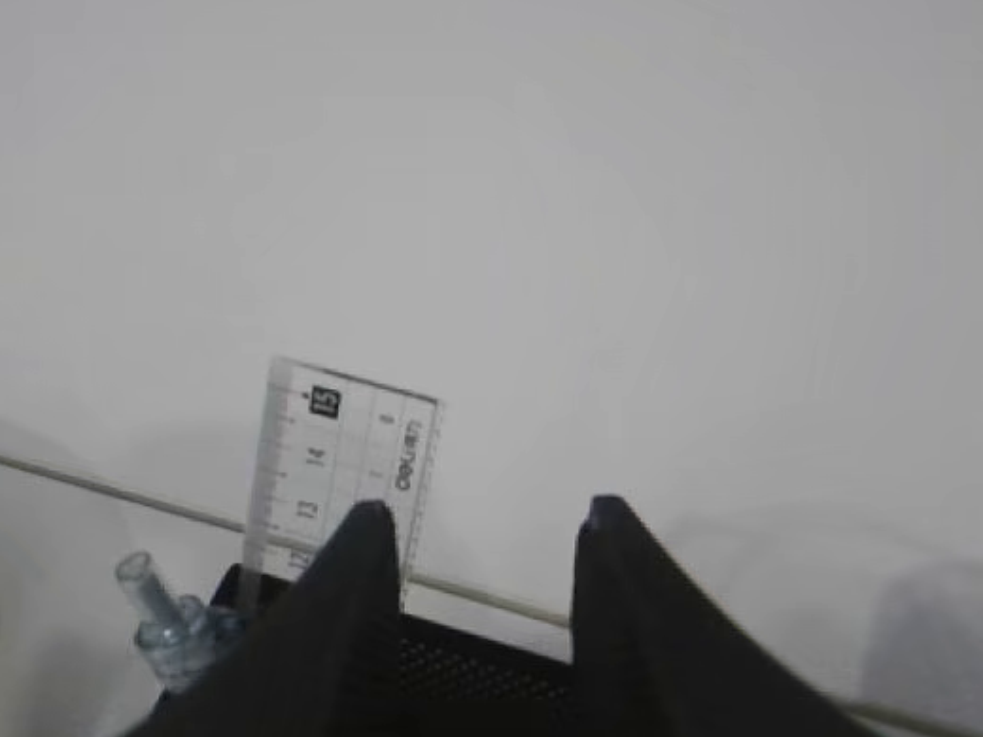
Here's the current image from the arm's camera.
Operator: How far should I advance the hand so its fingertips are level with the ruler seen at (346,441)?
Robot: 1.3in along the approach axis.
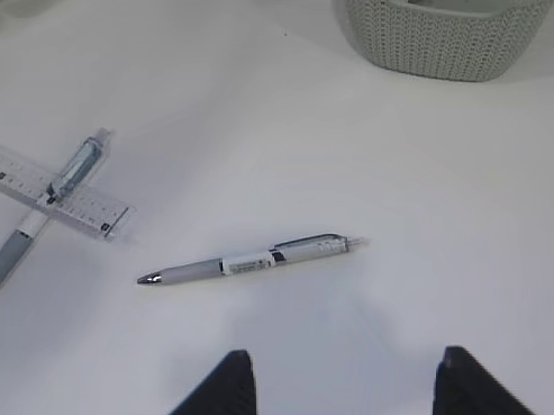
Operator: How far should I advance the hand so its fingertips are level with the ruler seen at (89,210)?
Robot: 10.5in along the approach axis.
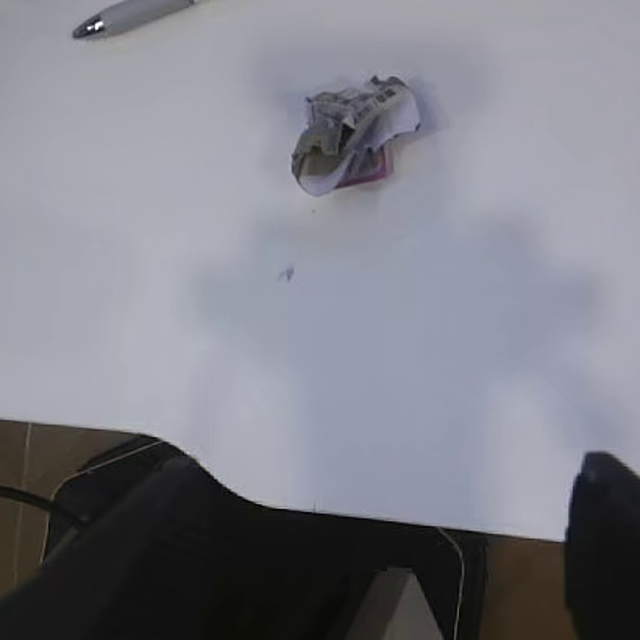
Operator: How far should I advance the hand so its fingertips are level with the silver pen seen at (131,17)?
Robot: 10.3in along the approach axis.
